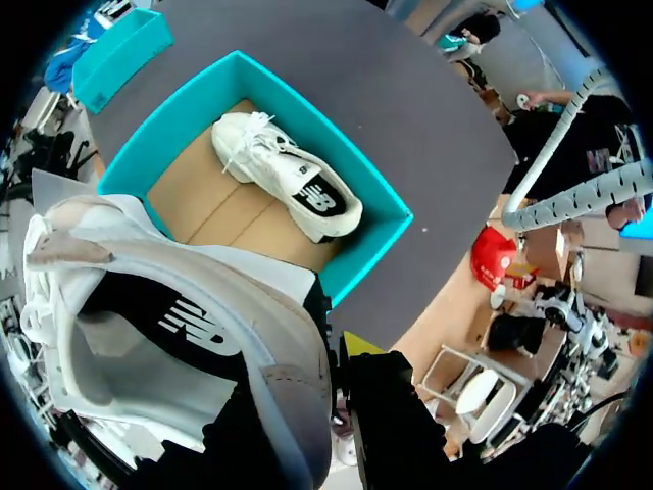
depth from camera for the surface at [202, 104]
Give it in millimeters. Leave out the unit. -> 258
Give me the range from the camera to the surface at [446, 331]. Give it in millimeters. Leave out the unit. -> 1357
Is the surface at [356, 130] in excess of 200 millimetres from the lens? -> Yes.
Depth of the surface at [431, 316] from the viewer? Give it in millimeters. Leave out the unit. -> 1315
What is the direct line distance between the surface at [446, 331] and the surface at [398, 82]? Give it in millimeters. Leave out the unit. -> 1587
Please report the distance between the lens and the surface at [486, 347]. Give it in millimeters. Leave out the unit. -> 1300
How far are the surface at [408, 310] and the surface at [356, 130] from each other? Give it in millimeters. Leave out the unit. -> 394
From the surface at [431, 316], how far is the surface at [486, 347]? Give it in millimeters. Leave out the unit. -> 718
